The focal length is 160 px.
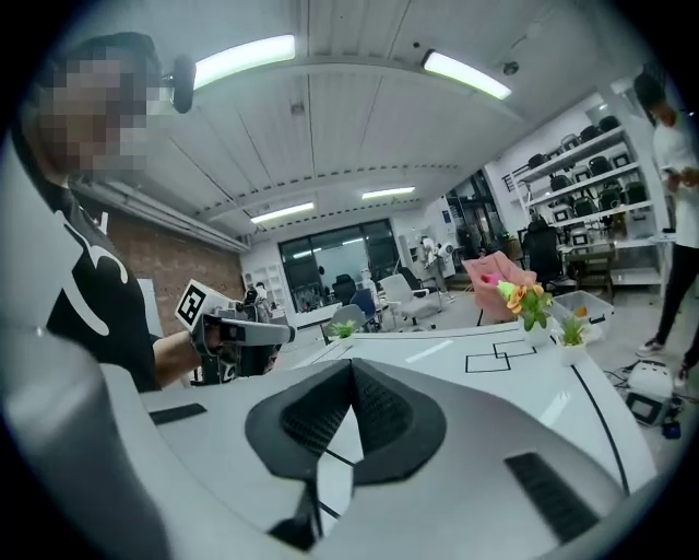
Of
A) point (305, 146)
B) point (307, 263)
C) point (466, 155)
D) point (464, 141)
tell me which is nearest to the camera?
point (305, 146)

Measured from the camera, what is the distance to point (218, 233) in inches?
107.29

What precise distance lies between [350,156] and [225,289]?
12.210 feet

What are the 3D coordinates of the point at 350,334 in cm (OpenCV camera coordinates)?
(-0.5, 21.2, 61.4)

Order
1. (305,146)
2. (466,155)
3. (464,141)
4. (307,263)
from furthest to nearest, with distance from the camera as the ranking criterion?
(307,263) → (466,155) → (464,141) → (305,146)

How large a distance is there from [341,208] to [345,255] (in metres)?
1.323

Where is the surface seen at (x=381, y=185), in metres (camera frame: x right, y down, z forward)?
(0.722, -2.225, 3.581)

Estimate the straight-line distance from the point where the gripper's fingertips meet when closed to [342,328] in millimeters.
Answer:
536

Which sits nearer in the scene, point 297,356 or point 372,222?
point 297,356

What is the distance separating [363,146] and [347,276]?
2.385 meters

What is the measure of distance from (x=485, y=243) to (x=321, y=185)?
586.4 centimetres

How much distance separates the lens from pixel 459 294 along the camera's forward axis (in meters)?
3.429

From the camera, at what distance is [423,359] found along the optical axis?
1.319ft

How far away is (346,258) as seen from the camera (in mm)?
4586

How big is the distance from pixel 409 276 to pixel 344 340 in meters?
2.365

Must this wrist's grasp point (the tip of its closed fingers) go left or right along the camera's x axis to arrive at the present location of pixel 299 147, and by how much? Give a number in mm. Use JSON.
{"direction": "left", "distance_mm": 704}

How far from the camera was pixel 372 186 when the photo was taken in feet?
11.571

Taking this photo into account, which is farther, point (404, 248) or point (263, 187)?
point (404, 248)

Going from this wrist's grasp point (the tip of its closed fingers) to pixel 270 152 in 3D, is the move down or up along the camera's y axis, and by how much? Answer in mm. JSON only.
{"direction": "up", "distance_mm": 1765}

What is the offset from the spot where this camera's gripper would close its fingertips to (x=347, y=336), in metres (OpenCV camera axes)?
(-0.007, 0.171, 0.516)

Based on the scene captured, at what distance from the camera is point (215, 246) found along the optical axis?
312.9 cm

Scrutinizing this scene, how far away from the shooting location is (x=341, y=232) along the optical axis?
15.035ft

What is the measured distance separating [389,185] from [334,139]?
212.1 centimetres

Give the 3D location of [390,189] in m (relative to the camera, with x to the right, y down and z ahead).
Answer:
(0.820, -1.870, 3.163)

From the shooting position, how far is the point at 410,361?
1.352 feet

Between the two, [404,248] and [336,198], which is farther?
[404,248]

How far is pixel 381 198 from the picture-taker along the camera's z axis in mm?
4344
